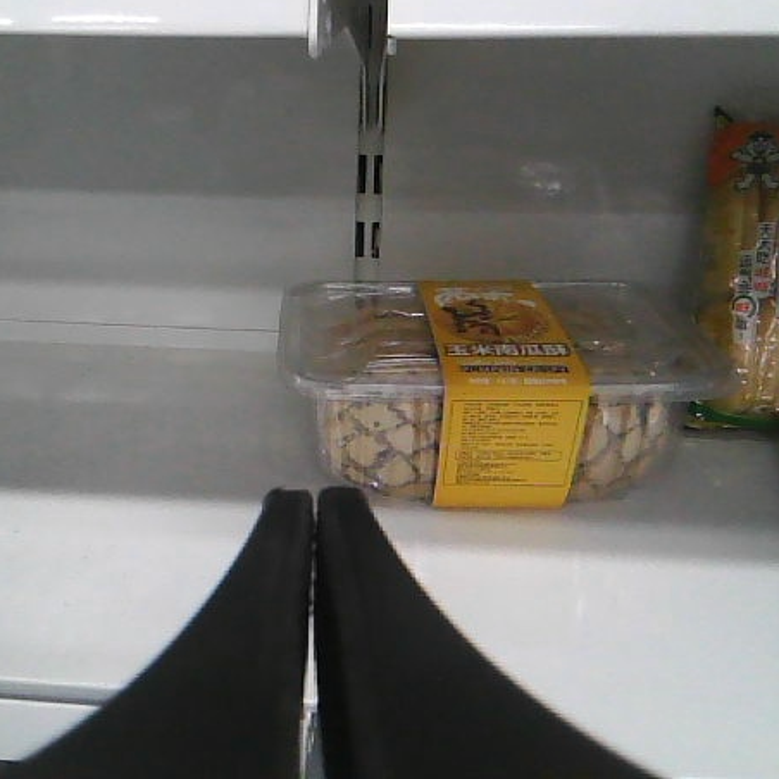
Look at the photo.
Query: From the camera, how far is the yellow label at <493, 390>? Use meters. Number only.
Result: 0.427
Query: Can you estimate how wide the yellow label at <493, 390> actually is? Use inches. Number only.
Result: 2.8
